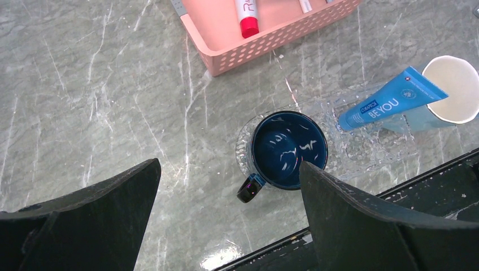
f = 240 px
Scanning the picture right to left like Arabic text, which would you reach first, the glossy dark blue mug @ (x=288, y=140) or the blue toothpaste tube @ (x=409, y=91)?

The blue toothpaste tube.

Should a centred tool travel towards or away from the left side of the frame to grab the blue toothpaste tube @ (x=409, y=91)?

Away from.

